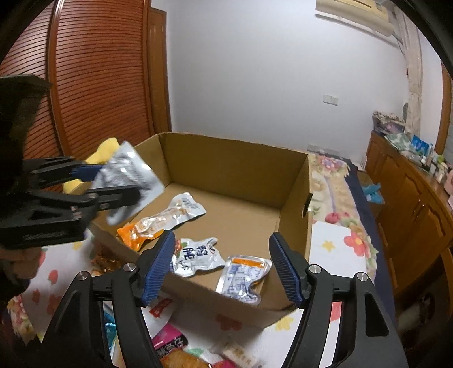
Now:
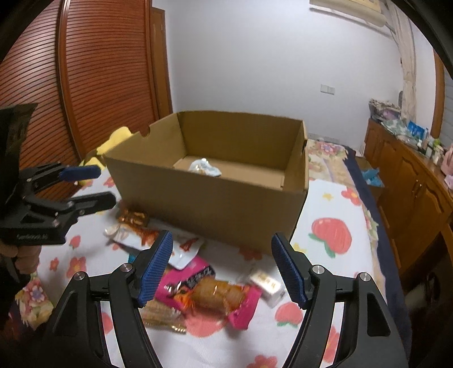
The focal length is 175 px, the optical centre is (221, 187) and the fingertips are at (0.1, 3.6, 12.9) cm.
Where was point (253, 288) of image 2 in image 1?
[226, 364]
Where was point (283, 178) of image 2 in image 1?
[279, 220]
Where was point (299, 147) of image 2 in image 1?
[301, 186]
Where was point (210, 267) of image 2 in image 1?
[182, 336]
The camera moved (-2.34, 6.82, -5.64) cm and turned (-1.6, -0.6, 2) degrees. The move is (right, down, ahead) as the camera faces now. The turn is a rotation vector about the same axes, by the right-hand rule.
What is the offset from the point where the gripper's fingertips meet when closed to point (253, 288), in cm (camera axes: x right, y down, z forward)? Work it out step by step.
Same point in image 1: (226, 364)
Lens distortion: too large to triangulate
Estimated depth ~ 17.5 cm
Right of the camera ~ 3.7 cm
Down from the camera ~ 11.6 cm
From the fingertips = (right, down, depth) - fingertips = (3.7, 11.6, 17.5) - (0.1, 3.6, 12.9) = (3.6, 8.0, 4.6) cm
Would the fingertips close on that exact spot? no
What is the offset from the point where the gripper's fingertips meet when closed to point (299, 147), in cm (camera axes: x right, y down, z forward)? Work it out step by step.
Same point in image 1: (301, 186)
Lens distortion: too large to triangulate
Estimated depth ~ 26.8 cm
Right of the camera ~ 13.0 cm
Down from the camera ~ -6.7 cm
From the fingertips = (right, down, depth) - fingertips = (13.0, -6.7, 26.8) - (0.1, 3.6, 12.9) = (12.9, -10.3, 13.9) cm
Would the fingertips close on that exact spot? no
